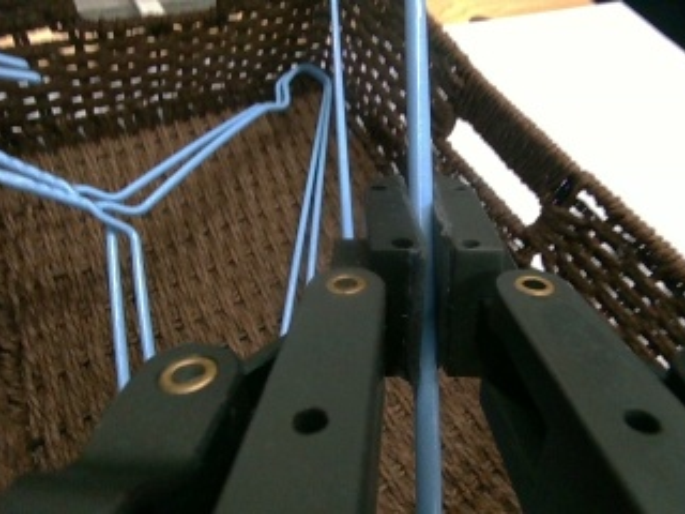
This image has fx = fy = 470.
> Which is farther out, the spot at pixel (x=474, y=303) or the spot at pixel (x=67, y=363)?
The spot at pixel (x=67, y=363).
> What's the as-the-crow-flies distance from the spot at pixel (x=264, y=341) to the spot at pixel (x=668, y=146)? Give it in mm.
~458 millimetres.
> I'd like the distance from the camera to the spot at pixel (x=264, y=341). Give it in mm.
~256 millimetres.
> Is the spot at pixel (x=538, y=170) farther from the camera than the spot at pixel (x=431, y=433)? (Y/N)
Y.
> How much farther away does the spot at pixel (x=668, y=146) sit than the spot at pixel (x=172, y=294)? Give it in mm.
~190 millimetres.
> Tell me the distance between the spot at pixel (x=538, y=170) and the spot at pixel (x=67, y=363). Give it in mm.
~254 millimetres.
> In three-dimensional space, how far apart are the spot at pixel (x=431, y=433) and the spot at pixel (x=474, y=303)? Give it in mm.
~31 millimetres.
